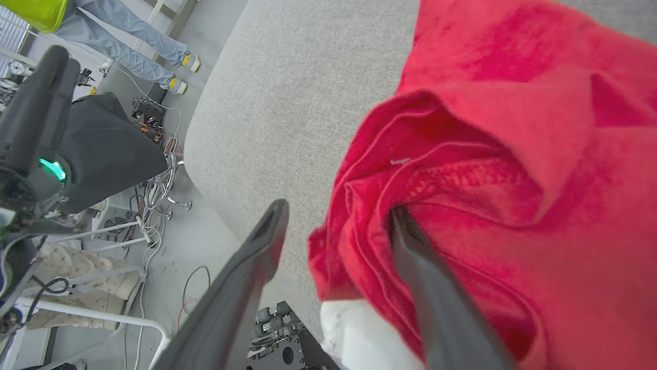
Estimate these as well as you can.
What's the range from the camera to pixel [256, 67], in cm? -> 30.2 centimeters or so.
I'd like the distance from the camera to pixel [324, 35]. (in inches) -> It's about 8.8 inches away.
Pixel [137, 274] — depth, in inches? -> 46.3 inches.
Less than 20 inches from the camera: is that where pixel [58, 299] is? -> no
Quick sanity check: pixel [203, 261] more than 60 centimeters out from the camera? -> yes
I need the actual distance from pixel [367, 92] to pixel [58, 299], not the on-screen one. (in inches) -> They're about 58.2 inches apart.
